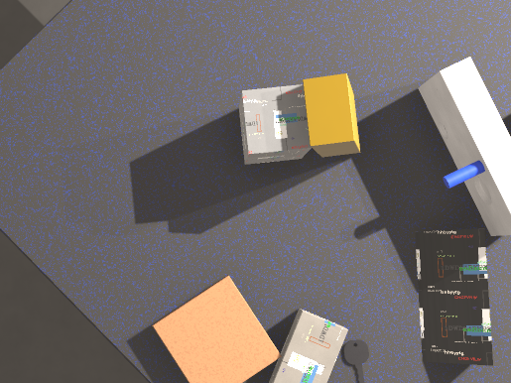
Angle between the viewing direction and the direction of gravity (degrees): 5
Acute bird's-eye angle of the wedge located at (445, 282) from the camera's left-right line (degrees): 87
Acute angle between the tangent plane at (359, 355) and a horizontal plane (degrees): 0
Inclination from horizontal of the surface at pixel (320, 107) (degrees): 12
